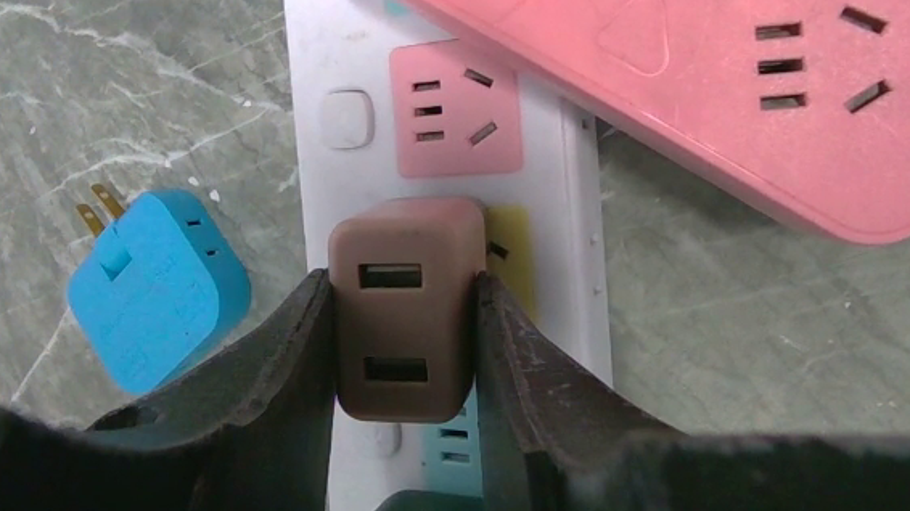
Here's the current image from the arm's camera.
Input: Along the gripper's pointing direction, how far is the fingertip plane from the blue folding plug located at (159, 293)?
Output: about 3.8 centimetres
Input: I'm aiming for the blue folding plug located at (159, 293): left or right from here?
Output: left
